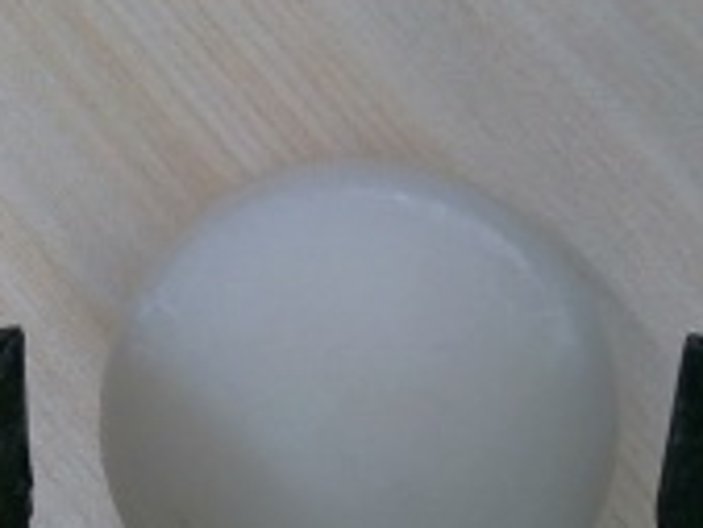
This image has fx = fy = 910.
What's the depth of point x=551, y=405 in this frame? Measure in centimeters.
11.1cm
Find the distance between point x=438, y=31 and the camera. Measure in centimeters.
14.6cm
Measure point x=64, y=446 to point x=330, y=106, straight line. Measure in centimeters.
6.8cm
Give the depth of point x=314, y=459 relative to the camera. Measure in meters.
0.106m
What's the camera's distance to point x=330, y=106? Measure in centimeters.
14.4cm
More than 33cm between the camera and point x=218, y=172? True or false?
false
